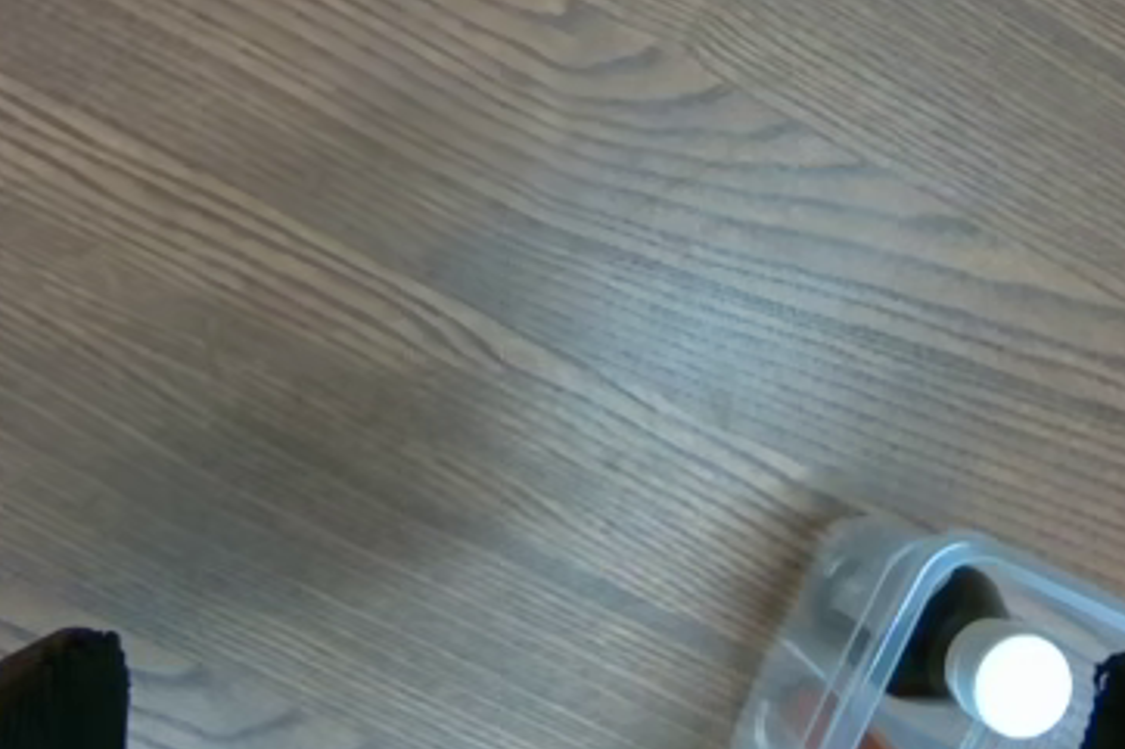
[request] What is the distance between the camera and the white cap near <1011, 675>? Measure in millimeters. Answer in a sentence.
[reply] The white cap near <1011, 675> sits about 285 mm away.
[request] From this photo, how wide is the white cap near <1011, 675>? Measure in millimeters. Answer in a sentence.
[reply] I'd say 35 mm.
